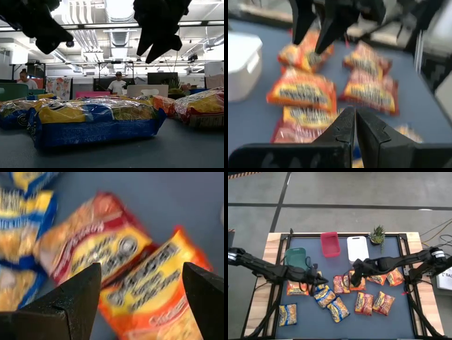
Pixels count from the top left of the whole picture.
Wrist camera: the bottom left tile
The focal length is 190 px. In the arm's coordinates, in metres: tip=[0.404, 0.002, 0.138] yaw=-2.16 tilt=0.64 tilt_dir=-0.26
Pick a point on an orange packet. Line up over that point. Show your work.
Orange packet: pixel (167, 294)
Going straight down, the gripper lands at: (160, 279)
Offset right in the image ≈ 0.007 m
Offset up in the image ≈ -0.016 m
Image right, in the arm's axes = (cos(yaw), sin(yaw)) = (cos(-2.16), sin(-2.16)) = (-0.556, -0.831)
Image up, in the arm's axes = (-sin(yaw), cos(yaw)) = (0.831, -0.556)
Move = offset right × image right + offset up × image up = 0.007 × (-0.556, -0.831) + (-0.016) × (0.831, -0.556) = (-0.017, 0.003) m
Goal = tip + move = (0.404, 0.002) + (-0.017, 0.003) = (0.387, 0.005) m
Distance to move = √((-0.017)² + 0.003²) = 0.017 m
Lined up already (within 0.02 m)? 0.017 < 0.02, so yes
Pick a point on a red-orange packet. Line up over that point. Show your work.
Red-orange packet: pixel (91, 250)
Going straight down, the gripper lands at: (160, 279)
Offset right in the image ≈ -0.079 m
Offset up in the image ≈ 0.033 m
Image right, in the arm's axes = (cos(yaw), sin(yaw)) = (cos(-2.16), sin(-2.16)) = (-0.556, -0.831)
Image up, in the arm's axes = (-sin(yaw), cos(yaw)) = (0.831, -0.556)
Move = offset right × image right + offset up × image up = -0.079 × (-0.556, -0.831) + 0.033 × (0.831, -0.556) = (0.071, 0.047) m
Goal = tip + move = (0.404, 0.002) + (0.071, 0.047) = (0.475, 0.049) m
Distance to move = √(0.071² + 0.047²) = 0.085 m
Lined up already (within 0.02 m)? 0.085 ≥ 0.02, so no
